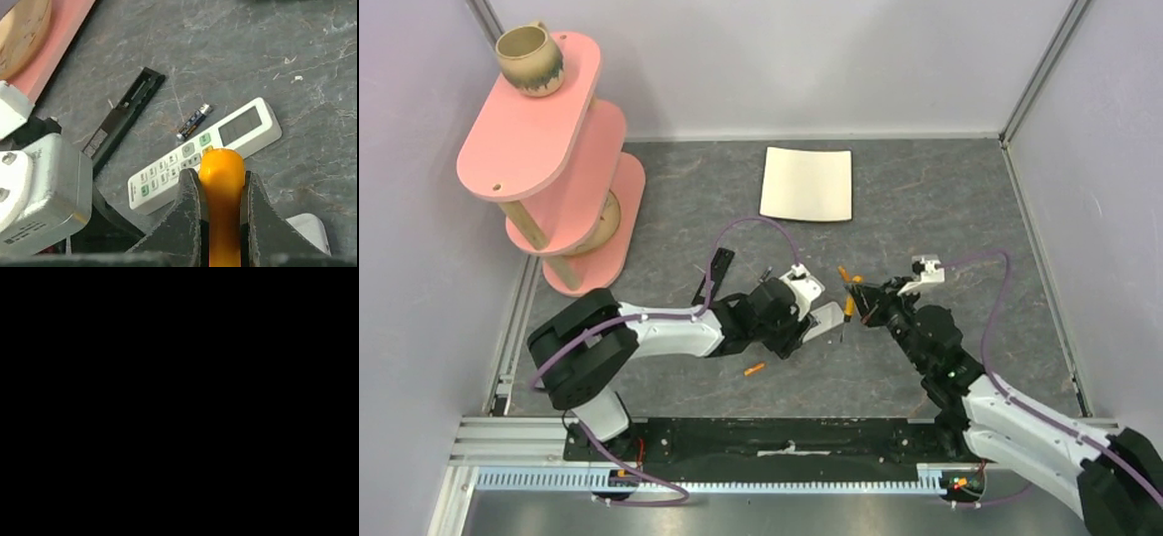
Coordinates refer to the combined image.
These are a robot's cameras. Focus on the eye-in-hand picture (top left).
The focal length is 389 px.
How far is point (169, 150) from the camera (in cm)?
37.5
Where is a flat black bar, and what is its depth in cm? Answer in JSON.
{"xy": [120, 128], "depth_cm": 41.6}
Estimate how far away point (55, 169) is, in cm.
15.7
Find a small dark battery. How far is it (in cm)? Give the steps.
Position in the image: (195, 120)
Opposite edges: (178, 139), (208, 104)
Size in the image = √((208 - 178)² + (139 - 104)²) = 46 px
Physical size ≈ 4.3 cm
Depth = focal length × physical size / size in the image = 389 × 4.3 / 46 = 36.4 cm
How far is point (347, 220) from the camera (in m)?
0.253
